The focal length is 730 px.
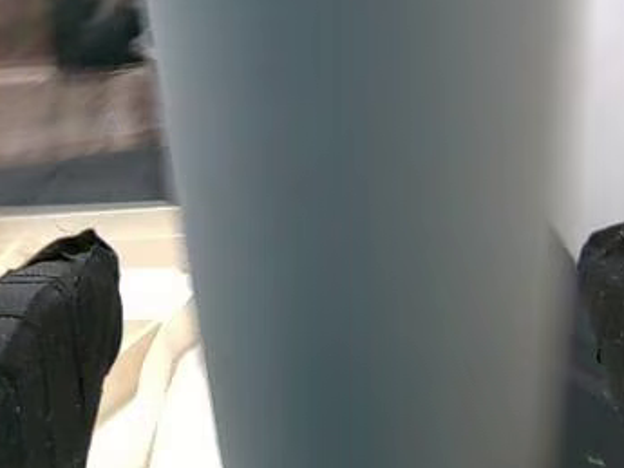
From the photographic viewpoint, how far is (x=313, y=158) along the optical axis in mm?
50

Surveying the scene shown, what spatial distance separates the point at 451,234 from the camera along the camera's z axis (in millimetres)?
53

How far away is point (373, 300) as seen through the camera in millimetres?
55

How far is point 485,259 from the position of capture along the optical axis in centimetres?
5.5

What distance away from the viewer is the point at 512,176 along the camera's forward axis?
0.172 feet

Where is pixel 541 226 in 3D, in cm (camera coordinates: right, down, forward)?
(1.8, -0.1, 5.8)

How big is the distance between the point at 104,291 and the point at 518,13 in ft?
0.228

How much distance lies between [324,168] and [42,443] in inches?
1.79

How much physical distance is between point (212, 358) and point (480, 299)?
0.025 m

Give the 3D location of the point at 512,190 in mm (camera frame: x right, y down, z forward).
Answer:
(15, -3, 53)

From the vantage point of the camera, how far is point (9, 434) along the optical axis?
0.068 meters

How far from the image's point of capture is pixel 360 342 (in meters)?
0.056

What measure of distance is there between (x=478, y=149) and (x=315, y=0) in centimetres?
1.5

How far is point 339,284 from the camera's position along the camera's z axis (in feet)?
0.179

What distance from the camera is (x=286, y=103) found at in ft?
0.162

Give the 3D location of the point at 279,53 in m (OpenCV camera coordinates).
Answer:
(-0.002, -0.012, 0.048)
